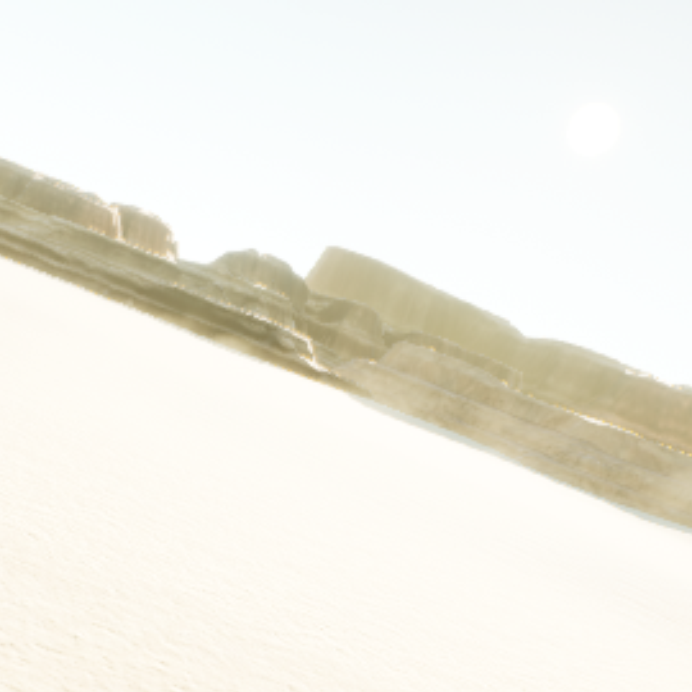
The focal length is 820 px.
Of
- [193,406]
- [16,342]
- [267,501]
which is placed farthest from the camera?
[193,406]

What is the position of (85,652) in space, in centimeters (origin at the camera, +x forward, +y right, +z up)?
(678, -233, -276)

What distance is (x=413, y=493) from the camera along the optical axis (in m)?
29.3

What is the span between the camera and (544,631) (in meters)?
15.4

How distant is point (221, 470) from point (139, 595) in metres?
9.90

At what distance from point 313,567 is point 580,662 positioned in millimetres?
5043

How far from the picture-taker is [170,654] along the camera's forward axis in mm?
7465

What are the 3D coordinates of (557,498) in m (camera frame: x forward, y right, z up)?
(63.66, 15.77, -12.11)

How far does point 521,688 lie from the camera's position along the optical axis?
1116 cm

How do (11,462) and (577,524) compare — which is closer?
(11,462)

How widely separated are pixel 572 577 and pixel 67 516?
1773cm

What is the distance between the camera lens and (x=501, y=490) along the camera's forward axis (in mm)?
47964

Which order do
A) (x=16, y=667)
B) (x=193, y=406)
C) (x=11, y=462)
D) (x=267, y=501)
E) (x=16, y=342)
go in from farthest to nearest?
(x=193, y=406)
(x=16, y=342)
(x=267, y=501)
(x=11, y=462)
(x=16, y=667)

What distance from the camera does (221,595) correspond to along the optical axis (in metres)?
9.83

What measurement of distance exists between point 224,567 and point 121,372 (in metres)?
20.5

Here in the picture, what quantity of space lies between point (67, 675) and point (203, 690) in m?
1.34

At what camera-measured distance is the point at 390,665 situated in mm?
9856

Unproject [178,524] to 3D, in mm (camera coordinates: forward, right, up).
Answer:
(12362, -2648, -2835)

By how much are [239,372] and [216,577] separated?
52.2 metres

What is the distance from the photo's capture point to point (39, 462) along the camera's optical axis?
12.7 m

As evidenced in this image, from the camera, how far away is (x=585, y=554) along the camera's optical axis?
31.8m

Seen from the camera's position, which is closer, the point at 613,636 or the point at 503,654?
the point at 503,654

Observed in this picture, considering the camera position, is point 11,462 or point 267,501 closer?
point 11,462
